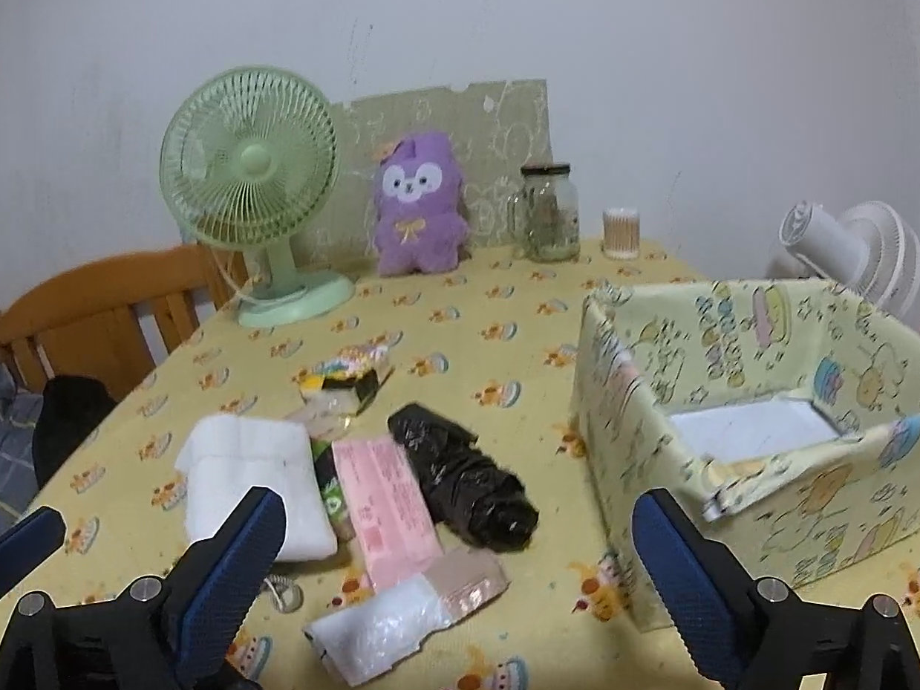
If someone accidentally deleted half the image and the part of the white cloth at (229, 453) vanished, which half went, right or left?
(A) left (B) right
A
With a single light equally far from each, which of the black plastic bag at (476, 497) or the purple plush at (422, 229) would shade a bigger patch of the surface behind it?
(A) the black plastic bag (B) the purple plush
B
